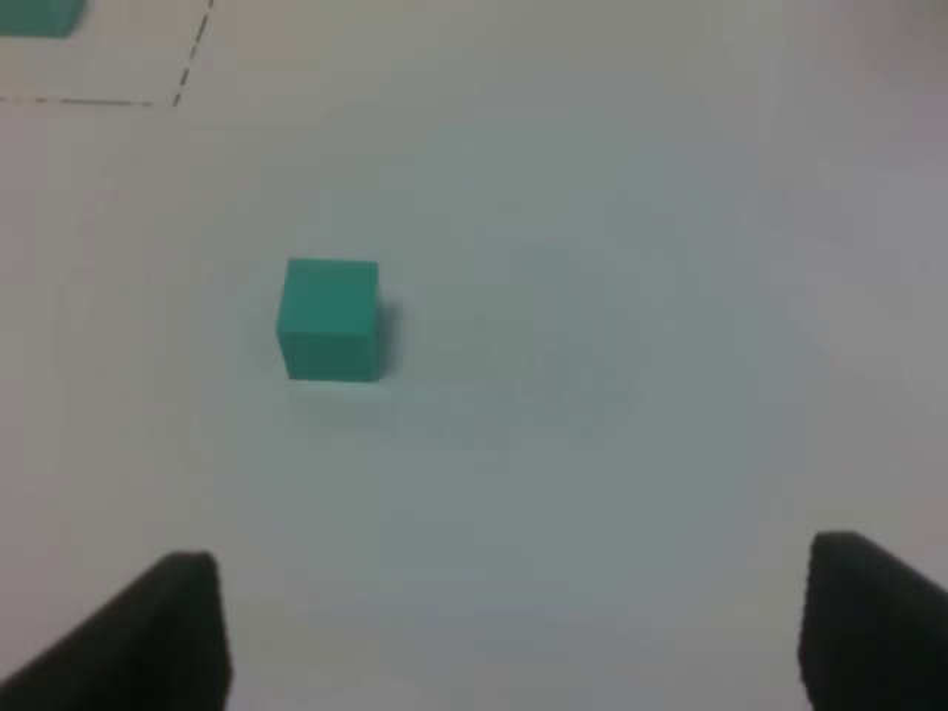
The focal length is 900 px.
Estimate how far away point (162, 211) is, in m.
0.459
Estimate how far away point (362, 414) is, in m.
0.395
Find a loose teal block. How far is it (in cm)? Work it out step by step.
Location: (328, 319)
Endpoints: (328, 259), (328, 381)
Apparent size = 381 − 259 = 122 px
Actual size ≈ 5.4 cm
Depth = focal length × actual size / apparent size = 900 × 5.4 / 122 = 39.8 cm
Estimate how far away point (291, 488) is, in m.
0.373
